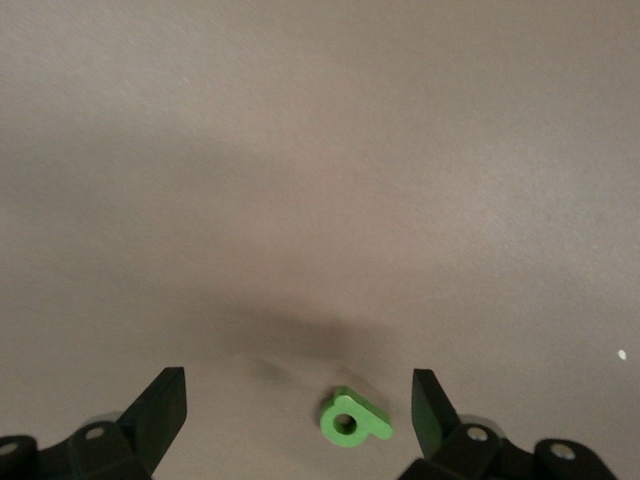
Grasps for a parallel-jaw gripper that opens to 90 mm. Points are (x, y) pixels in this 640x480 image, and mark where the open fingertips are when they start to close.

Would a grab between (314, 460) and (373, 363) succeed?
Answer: Yes

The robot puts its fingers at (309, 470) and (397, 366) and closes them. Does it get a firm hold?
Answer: Yes

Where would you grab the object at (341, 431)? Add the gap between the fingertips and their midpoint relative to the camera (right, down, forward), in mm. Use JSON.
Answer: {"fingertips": [[324, 454], [383, 384]], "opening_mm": 47, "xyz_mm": [15, 85, 187]}

